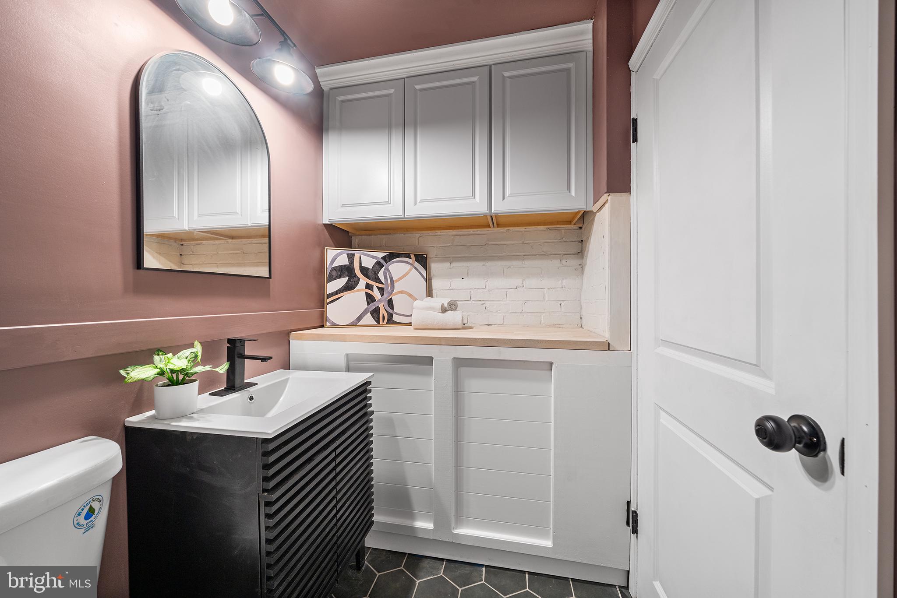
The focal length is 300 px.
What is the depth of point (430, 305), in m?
1.670
